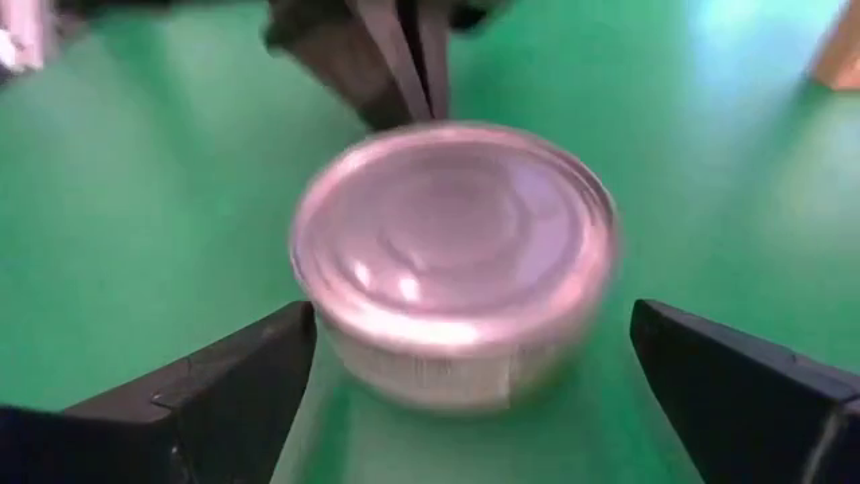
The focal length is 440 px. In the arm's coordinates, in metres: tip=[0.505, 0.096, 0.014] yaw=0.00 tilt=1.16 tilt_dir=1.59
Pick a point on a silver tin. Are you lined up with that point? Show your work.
Silver tin: at (452, 237)
Going straight down, the gripper lands at: (477, 318)
Gap right in the picture ≈ -0.005 m
Gap up in the picture ≈ 0.007 m
Picture right, in the arm's axes = (cos(yaw), sin(yaw)) = (cos(0.00), sin(0.00)) = (1.000, 0.000)
Picture up, in the arm's axes = (-sin(yaw), cos(yaw)) = (0.000, 1.000)
Move = gap right × picture right + gap up × picture up = -0.005 × (1.000, 0.000) + 0.007 × (0.000, 1.000) = (-0.005, 0.007) m
New position = tip + move = (0.505, 0.096) + (-0.005, 0.007) = (0.500, 0.103) m
Distance to move = √((-0.005)² + 0.007²) = 0.009 m
Lined up (within 0.02 m)? 0.009 < 0.02, so yes
